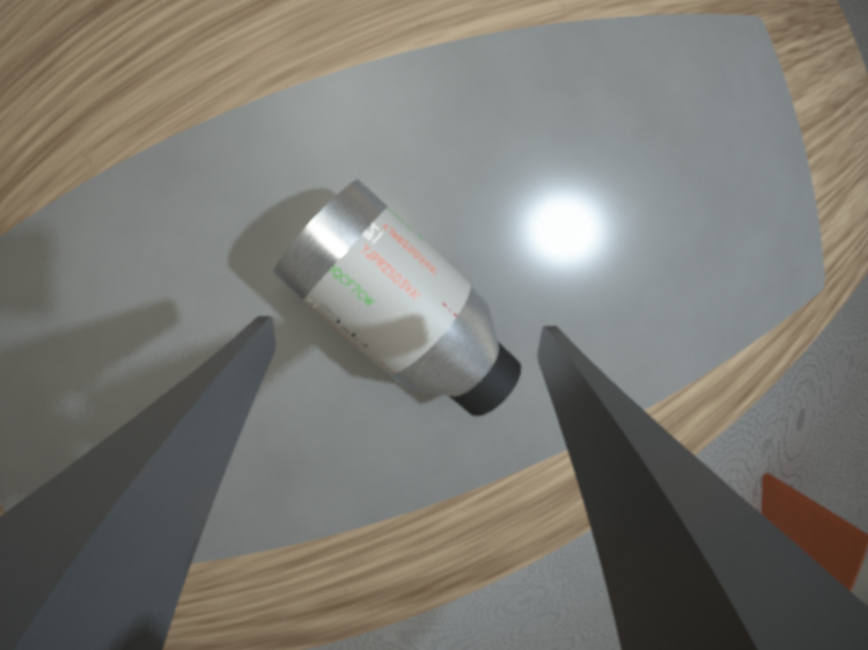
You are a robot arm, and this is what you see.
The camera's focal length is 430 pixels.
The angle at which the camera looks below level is 75°.
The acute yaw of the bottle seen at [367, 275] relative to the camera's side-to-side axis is 43°.
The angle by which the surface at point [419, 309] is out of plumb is 81°.
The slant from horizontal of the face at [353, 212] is 32°.
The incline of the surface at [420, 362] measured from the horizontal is 25°.
